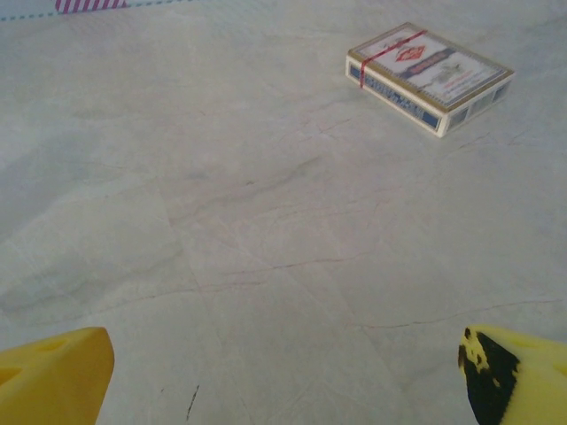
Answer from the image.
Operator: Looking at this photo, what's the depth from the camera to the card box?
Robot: 8.6 in.
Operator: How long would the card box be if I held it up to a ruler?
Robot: 3.7 in.
